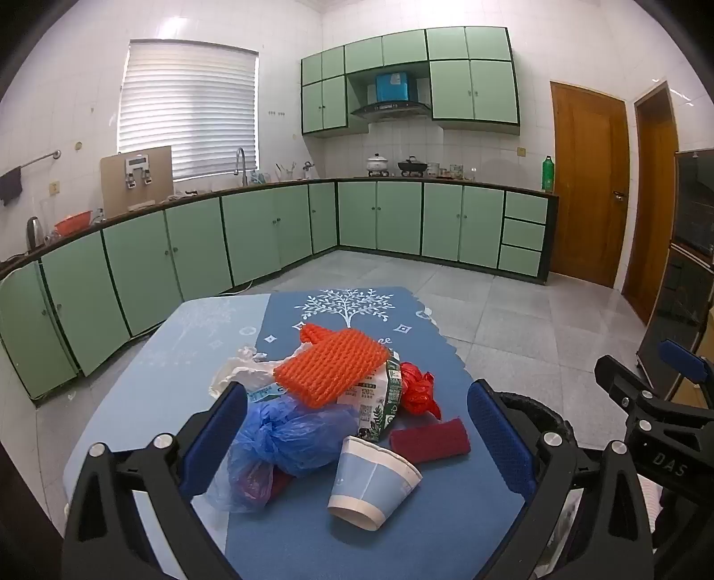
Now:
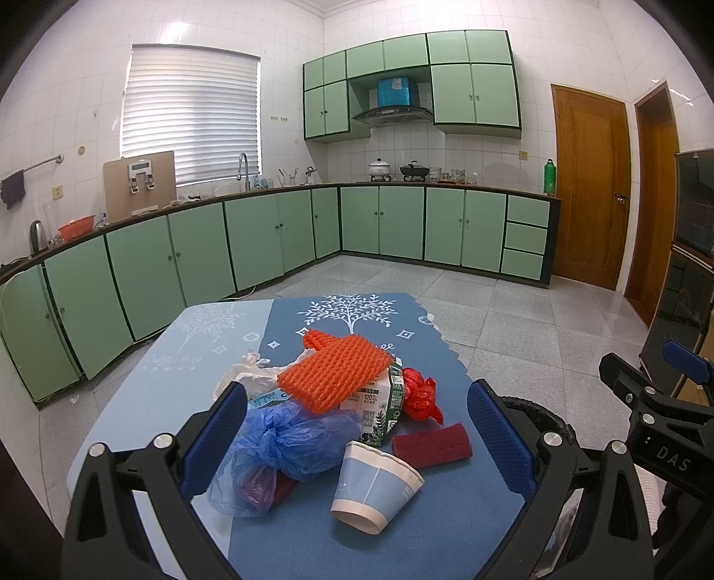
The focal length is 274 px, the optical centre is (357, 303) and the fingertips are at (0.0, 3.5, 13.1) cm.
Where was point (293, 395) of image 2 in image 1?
[289, 389]
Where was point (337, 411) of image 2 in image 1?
[334, 405]
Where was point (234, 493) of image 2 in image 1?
[229, 489]
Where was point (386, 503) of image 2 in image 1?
[384, 498]
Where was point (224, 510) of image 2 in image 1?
[220, 506]
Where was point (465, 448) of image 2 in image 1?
[463, 443]
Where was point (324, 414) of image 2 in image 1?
[321, 409]
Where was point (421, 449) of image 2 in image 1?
[419, 444]
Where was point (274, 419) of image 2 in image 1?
[270, 414]
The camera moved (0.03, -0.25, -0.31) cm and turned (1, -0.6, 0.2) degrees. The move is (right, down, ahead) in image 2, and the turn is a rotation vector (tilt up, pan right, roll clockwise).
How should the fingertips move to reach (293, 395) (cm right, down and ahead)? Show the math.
Match in image 1: (289, 389)
Lens distortion: small
Corrected for the turn = (289, 389) rotated by (-1, 0.6, -0.2) degrees = (292, 394)
Disparity in x = 292 - 293 = -1 px, too small to triangulate
Depth by eye ≈ 24.5 cm
Right of the camera ≈ -6.1 cm
Down from the camera ≈ 8.7 cm
Offset = (right, down, depth) - fingertips = (-6.1, 8.7, 24.5) - (0.0, 3.5, 13.1) = (-6.1, 5.2, 11.4) cm
Would the fingertips close on that exact spot? no
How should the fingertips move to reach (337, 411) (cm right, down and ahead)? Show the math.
Match in image 1: (334, 405)
Lens distortion: small
Corrected for the turn = (334, 405) rotated by (-1, 0.6, -0.2) degrees = (337, 410)
Disparity in y = 410 - 411 = -1 px, too small to triangulate
Depth by eye ≈ 25.0 cm
Right of the camera ≈ -2.0 cm
Down from the camera ≈ 10.4 cm
Offset = (right, down, depth) - fingertips = (-2.0, 10.4, 25.0) - (0.0, 3.5, 13.1) = (-2.0, 6.9, 11.9) cm
Would the fingertips close on that exact spot? no
